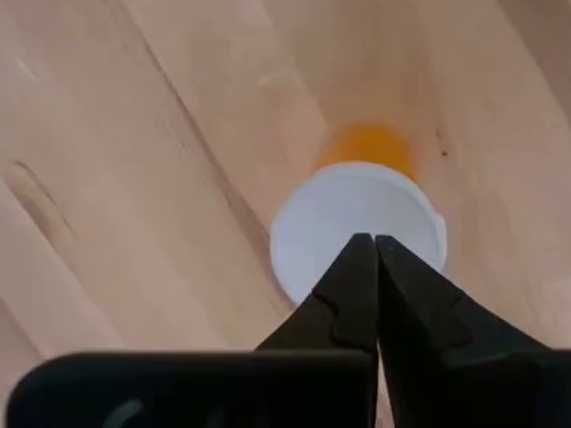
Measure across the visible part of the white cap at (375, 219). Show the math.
True size ≈ 4.2 cm
Endpoints: (271, 243), (433, 207)
Apparent size = √((433 − 271)² + (243 − 207)²) = 166 px
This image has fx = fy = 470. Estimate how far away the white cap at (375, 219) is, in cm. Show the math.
Distance from the camera = focal length × true size ÷ apparent size = 470 × 4.2 ÷ 166 = 11.9 cm
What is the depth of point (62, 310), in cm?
22.1
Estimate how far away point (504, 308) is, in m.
0.197
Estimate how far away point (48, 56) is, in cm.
18.2
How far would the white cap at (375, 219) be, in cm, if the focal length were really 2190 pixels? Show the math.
Distance from the camera = focal length × true size ÷ apparent size = 2190 × 4.2 ÷ 166 = 55.4 cm
